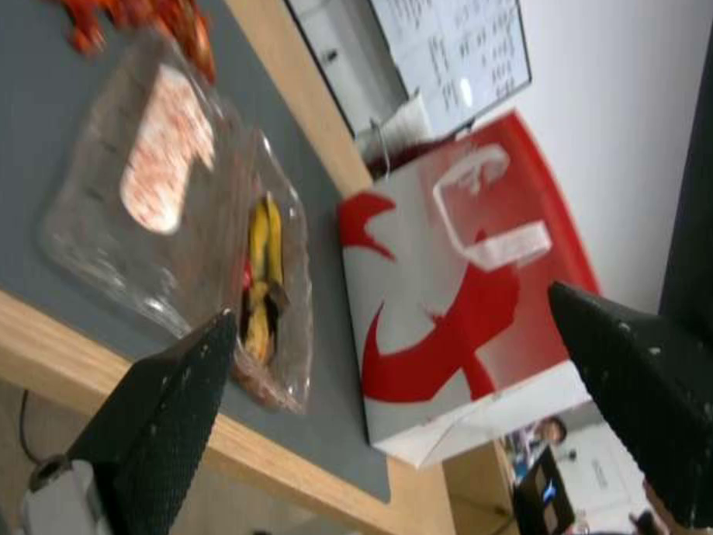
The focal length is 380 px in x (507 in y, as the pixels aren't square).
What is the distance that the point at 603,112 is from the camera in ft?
10.023

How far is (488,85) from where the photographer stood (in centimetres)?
298.5

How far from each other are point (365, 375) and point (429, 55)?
8.823ft

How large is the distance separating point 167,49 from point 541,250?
1.278ft

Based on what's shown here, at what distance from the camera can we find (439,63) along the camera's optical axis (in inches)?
111.68

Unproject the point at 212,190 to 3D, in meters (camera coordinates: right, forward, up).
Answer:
(-0.108, 0.282, 0.043)

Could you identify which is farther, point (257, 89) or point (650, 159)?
point (650, 159)

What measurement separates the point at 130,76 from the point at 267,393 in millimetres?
196

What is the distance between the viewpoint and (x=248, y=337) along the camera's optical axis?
0.275 metres

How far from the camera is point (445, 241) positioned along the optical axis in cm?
47.6

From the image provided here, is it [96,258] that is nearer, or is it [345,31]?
[96,258]

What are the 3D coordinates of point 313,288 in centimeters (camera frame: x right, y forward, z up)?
(-5.0, 43.9, -1.8)

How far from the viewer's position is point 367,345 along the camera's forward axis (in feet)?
1.609

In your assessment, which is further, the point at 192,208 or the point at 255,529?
the point at 255,529

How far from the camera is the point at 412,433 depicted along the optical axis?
447 millimetres

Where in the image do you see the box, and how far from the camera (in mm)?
(187,218), 253 mm

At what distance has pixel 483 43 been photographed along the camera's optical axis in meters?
2.775

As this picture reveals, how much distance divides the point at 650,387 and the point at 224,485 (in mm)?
1408
